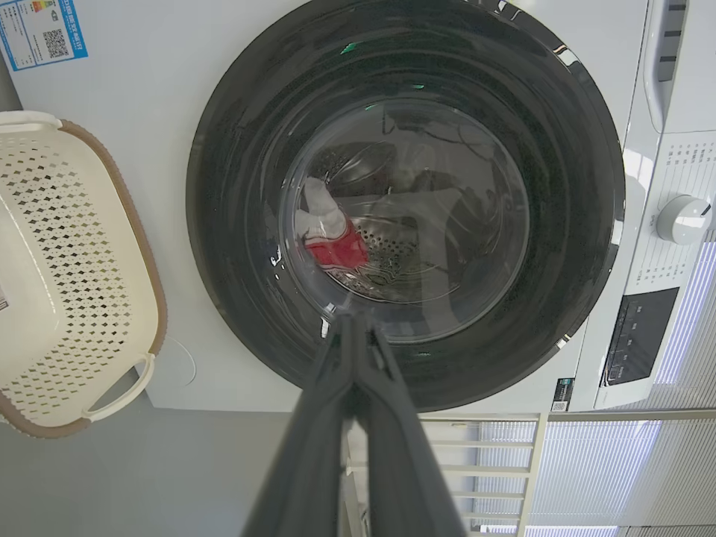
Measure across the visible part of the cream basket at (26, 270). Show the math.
Actual size ≈ 27.8 cm
Opposite edges: (26, 111), (26, 432)
Size in the image = 432 - 111 = 321 px
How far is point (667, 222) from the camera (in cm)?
37.2
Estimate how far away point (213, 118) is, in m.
0.34
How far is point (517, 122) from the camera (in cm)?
33.2
